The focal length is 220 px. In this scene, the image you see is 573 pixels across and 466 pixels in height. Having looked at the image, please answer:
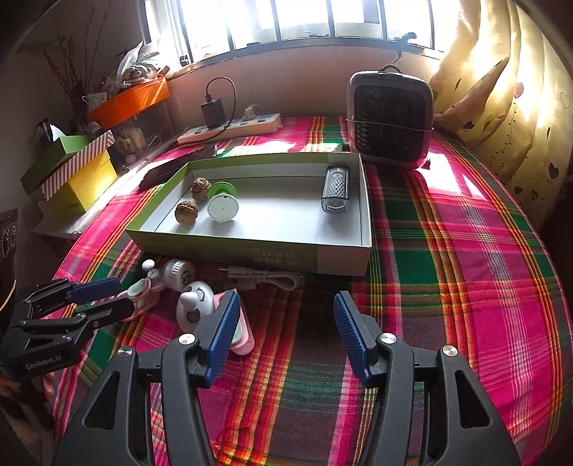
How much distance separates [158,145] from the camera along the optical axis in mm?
548

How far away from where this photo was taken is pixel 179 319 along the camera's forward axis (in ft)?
0.474

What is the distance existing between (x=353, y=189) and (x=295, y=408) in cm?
22.2

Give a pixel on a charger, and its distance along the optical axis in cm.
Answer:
[213, 113], 43.0 cm

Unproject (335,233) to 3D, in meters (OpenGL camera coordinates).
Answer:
(0.046, 0.006, -0.199)

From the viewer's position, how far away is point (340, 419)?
9.6 cm

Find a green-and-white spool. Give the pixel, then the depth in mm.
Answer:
(222,203), 216 mm

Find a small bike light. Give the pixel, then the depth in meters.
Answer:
(335,194), 0.202 meters

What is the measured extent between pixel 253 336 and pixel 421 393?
12.4 centimetres

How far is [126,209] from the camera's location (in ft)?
1.003

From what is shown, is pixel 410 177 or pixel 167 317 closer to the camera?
pixel 167 317

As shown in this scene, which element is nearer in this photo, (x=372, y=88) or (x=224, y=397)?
(x=224, y=397)

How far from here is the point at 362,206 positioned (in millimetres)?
202

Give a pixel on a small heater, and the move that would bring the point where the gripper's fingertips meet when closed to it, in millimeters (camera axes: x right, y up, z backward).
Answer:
[390,122], offset (131, 184, -94)

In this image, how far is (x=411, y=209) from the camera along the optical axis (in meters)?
0.211

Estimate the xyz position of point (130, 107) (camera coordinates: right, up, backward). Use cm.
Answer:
(-40.2, 34.8, -39.1)

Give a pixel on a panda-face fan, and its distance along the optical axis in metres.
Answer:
[195,305], 0.143 metres

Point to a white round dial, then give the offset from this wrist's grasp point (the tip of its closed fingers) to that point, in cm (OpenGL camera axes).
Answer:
[179,274], offset (-8.6, 0.9, -3.3)

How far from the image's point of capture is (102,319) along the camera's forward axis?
11.2 centimetres

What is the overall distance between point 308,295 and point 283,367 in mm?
57

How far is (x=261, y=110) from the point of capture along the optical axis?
0.486 metres

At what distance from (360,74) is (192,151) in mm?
381

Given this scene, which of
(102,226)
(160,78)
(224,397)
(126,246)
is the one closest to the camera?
(224,397)
